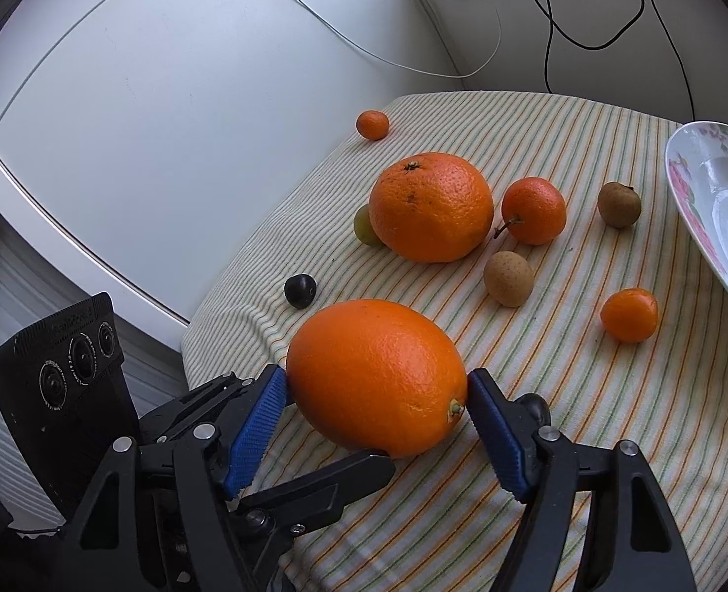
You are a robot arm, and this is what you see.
In this image, which is closer: the large orange at pixel (376, 371) or the point at (166, 114)?
A. the point at (166, 114) B. the large orange at pixel (376, 371)
=> B.
The large orange at pixel (376, 371) is how far from the point at (604, 206)?
A. 8.3 centimetres B. 14.4 centimetres C. 25.3 centimetres
=> B.
Depth-wise, the point at (523, 150) or the small orange fruit at pixel (629, 314): which comes first?
A. the small orange fruit at pixel (629, 314) B. the point at (523, 150)
=> A.
Estimate depth: the point at (422, 530).
A. 2.6 centimetres B. 9.9 centimetres C. 5.0 centimetres
=> B.
If I'm looking through this camera, how far away is the point at (548, 231)?
A. 6.1 centimetres B. 27.7 centimetres C. 13.0 centimetres
=> C.
Which object has the greater depth, the point at (327, 276) or the point at (547, 447)?
A. the point at (327, 276) B. the point at (547, 447)
=> A.
Next, the distance between the point at (422, 530) and the point at (548, 231).
A. 36.9 centimetres B. 23.6 centimetres C. 15.1 centimetres
=> C.
